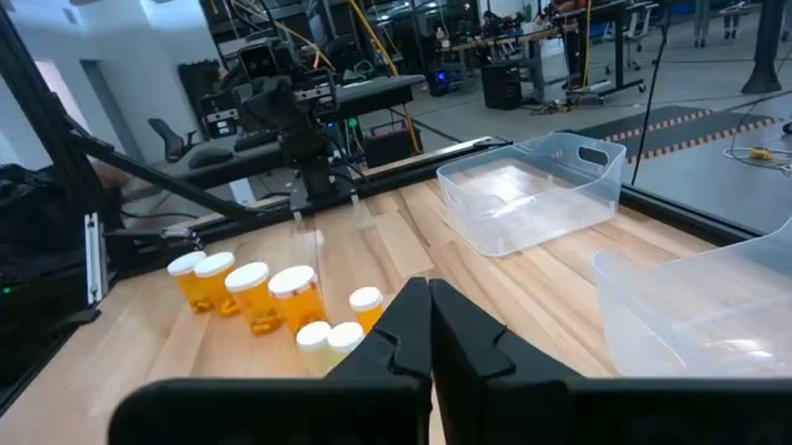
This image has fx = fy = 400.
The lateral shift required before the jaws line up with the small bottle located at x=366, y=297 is 0.03 m to the left.
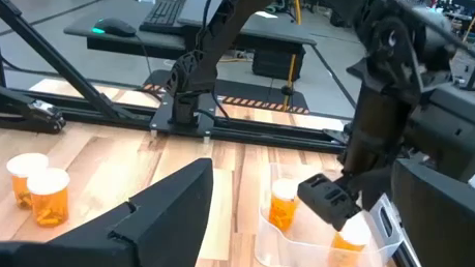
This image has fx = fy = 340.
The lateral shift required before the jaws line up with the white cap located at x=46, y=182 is 0.30 m to the left.
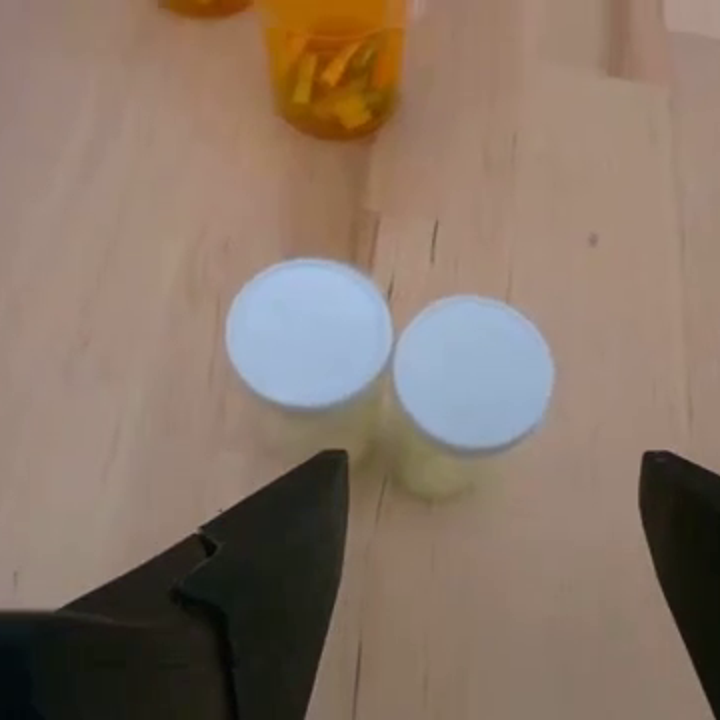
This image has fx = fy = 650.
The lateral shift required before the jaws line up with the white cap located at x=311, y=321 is 0.03 m to the left.
